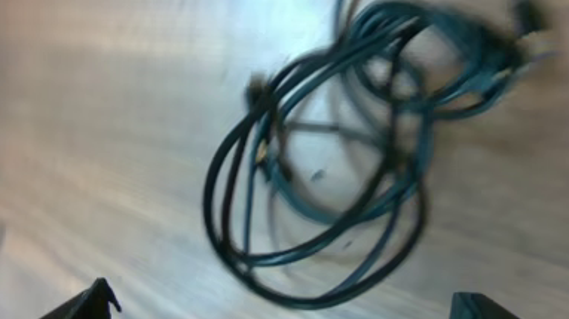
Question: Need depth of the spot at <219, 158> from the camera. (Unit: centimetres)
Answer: 40.0 centimetres from the camera.

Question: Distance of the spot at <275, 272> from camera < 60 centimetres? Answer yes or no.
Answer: yes

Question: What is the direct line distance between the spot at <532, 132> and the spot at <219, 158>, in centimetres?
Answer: That's roughly 23.4 centimetres.

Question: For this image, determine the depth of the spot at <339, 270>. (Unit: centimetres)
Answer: Roughly 34.0 centimetres.

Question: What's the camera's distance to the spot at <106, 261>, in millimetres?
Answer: 490 millimetres or so.

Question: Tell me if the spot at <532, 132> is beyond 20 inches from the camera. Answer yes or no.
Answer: no

